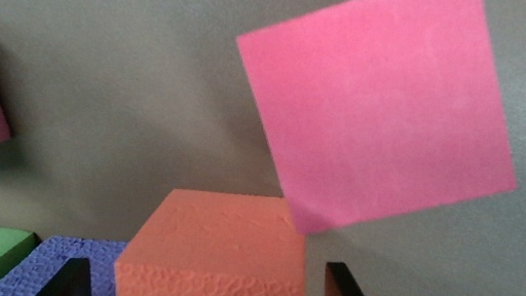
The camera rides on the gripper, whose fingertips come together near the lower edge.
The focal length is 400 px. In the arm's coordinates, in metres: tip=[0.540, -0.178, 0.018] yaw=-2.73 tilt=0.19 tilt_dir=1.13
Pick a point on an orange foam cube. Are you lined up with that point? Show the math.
Orange foam cube: pixel (209, 292)
Spot straight below the gripper: (208, 282)
Offset right in the picture: about 0.009 m
Offset up in the picture: about 0.022 m, ignoring height (the point only appears below the landing spot because of the viewpoint)
Picture right, in the arm's axes = (cos(yaw), sin(yaw)) = (cos(-2.73), sin(-2.73)) = (-0.916, -0.400)
Picture up, in the arm's axes = (-sin(yaw), cos(yaw)) = (0.400, -0.916)
Move = offset right * picture right + offset up * picture up = 0.009 * (-0.916, -0.400) + 0.022 * (0.400, -0.916) = (0.001, -0.024) m
Target = tip + move = (0.540, -0.178) + (0.001, -0.024) = (0.541, -0.202) m
Distance to move = sqrt(0.001^2 + (-0.024)^2) = 0.024 m
Lined up (within 0.02 m)? 0.024 >= 0.02, so no
